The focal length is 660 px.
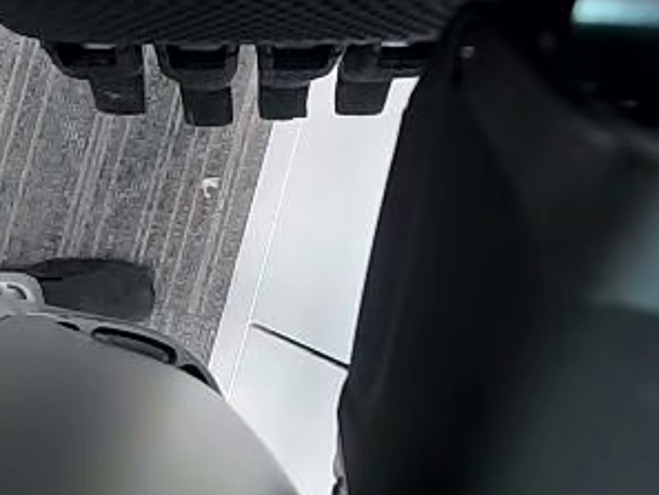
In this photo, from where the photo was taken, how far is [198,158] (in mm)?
622

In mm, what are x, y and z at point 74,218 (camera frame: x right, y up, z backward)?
(-234, 27, -582)

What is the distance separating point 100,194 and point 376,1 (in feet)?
1.85

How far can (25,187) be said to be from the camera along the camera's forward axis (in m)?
0.56

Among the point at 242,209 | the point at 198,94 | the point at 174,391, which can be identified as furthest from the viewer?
the point at 242,209

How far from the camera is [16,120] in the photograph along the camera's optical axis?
1.827 feet

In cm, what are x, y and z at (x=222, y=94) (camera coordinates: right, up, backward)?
(-2.1, 3.0, -12.6)

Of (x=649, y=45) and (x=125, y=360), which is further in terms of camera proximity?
(x=125, y=360)

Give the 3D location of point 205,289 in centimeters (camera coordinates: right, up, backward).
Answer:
(-12.1, -4.1, -63.5)

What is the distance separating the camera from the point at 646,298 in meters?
0.05

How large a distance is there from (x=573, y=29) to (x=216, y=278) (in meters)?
0.60

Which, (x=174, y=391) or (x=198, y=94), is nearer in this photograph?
(x=174, y=391)

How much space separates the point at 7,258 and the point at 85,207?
0.273 ft

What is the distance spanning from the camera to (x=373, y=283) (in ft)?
0.23

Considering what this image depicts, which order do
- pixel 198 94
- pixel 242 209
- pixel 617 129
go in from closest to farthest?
pixel 617 129 → pixel 198 94 → pixel 242 209

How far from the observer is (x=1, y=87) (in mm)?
550

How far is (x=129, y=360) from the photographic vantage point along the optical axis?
0.09m

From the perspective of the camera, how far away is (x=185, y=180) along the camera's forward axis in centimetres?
61.9

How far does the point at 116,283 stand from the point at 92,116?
155 mm

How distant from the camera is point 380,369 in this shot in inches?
2.69

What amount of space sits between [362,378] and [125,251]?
22.25 inches

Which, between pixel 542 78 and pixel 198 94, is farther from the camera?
pixel 198 94
